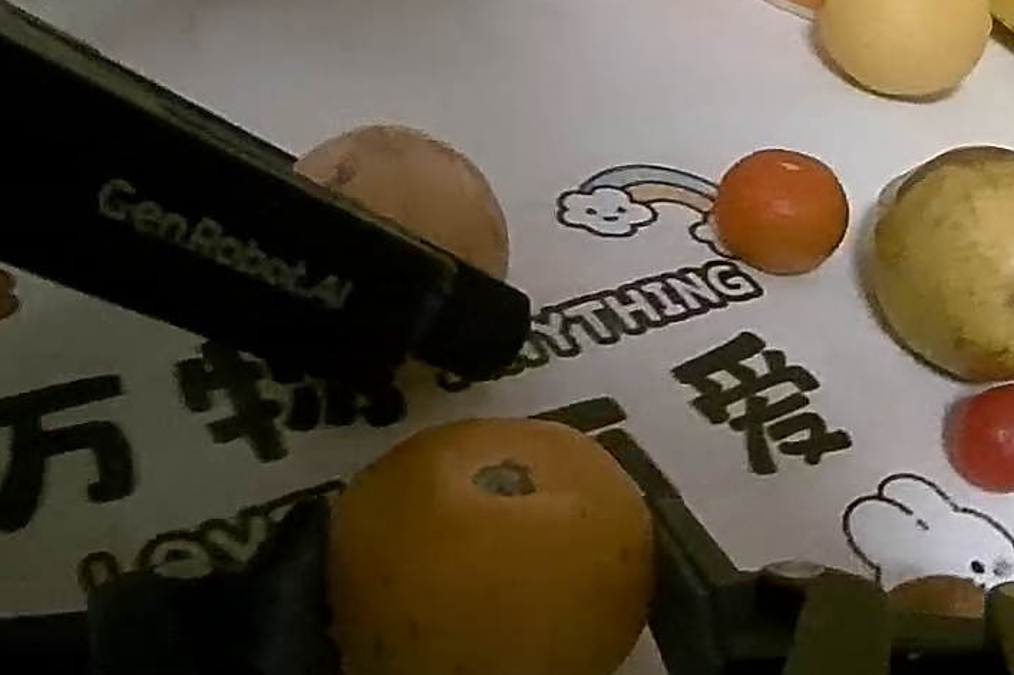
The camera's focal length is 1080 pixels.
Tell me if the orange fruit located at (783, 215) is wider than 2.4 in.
no
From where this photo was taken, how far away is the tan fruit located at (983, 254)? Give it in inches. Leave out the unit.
8.3
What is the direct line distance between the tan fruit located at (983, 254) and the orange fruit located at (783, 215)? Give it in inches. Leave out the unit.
2.1
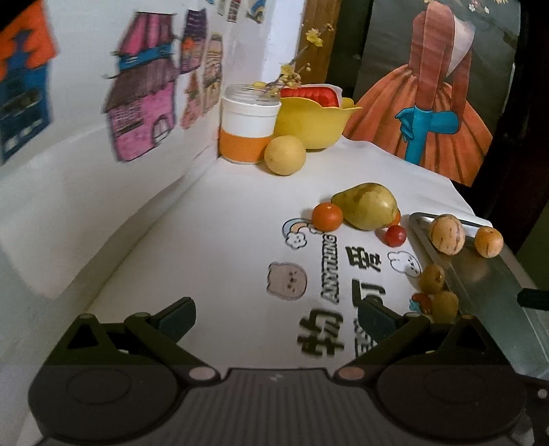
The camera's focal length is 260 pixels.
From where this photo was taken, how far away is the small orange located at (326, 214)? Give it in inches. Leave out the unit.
9.9
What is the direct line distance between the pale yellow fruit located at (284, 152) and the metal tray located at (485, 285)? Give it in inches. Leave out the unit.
12.2
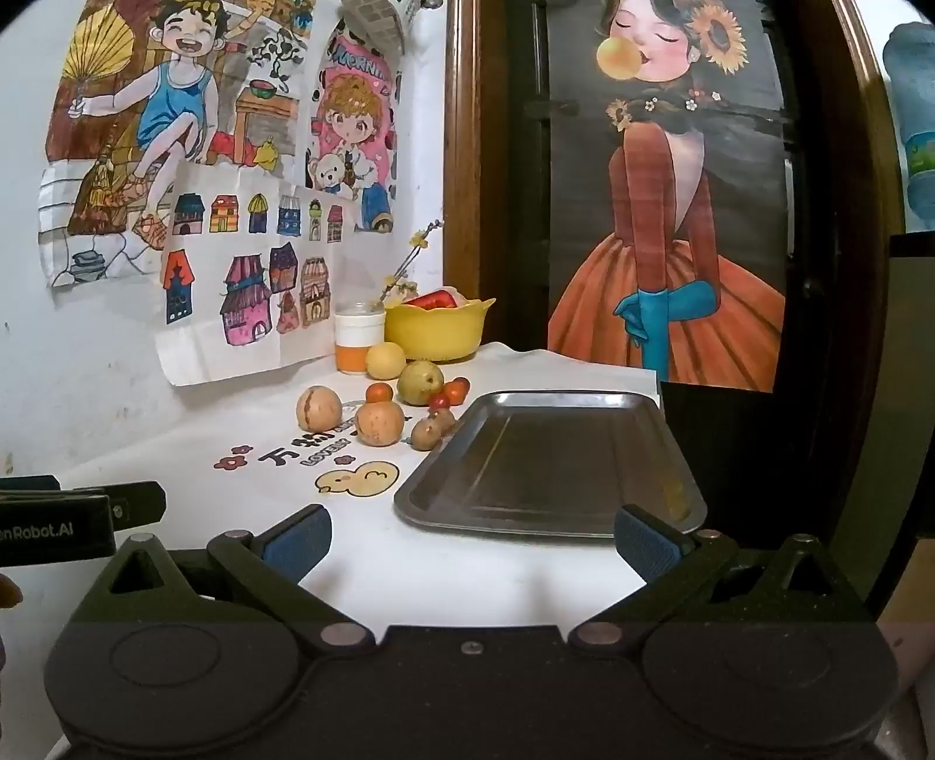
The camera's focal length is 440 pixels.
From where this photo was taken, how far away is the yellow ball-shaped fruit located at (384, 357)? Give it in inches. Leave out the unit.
24.5
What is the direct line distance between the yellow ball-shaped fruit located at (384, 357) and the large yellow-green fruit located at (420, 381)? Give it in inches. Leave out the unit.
5.8
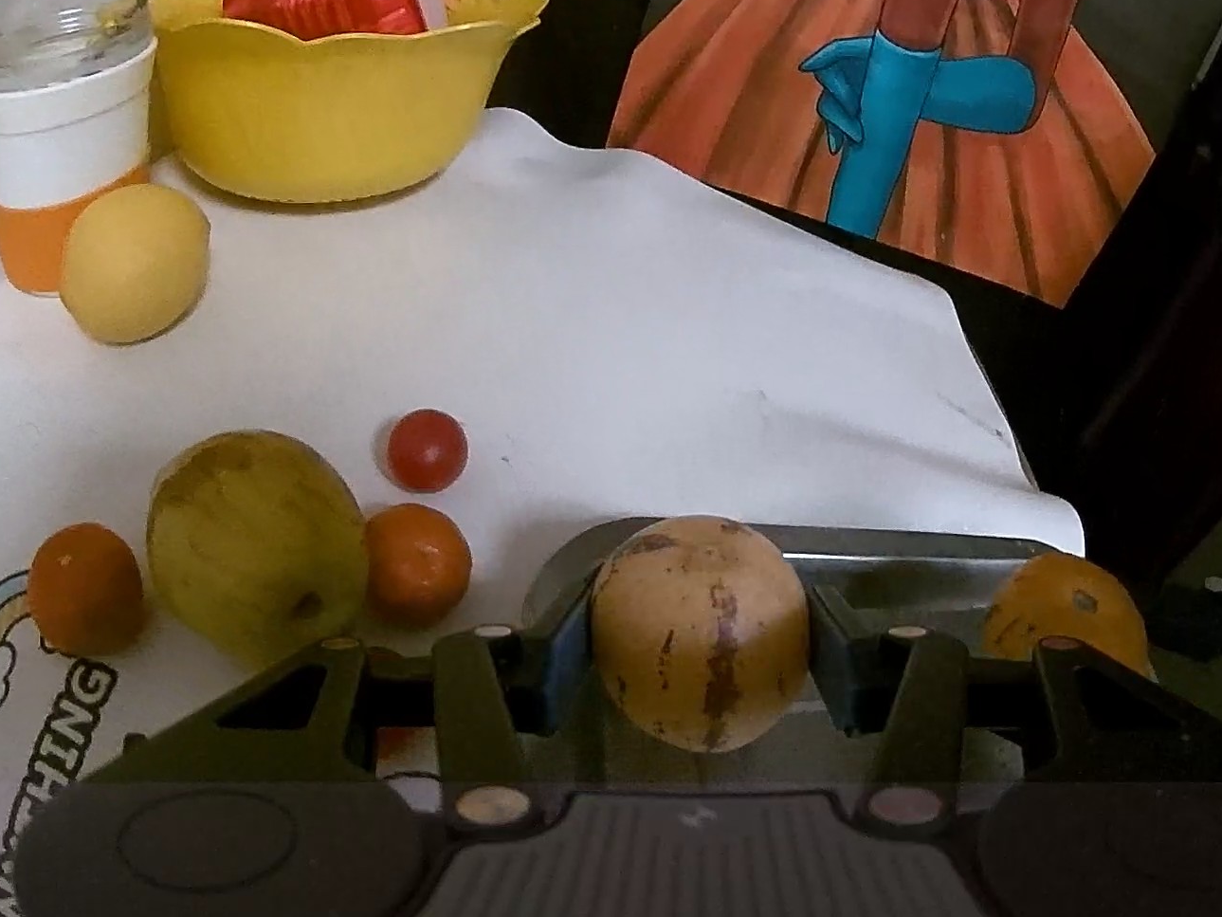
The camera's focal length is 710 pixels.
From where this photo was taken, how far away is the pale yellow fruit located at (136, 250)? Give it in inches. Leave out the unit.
6.8
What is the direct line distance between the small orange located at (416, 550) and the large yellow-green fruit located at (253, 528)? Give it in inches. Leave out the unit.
1.9
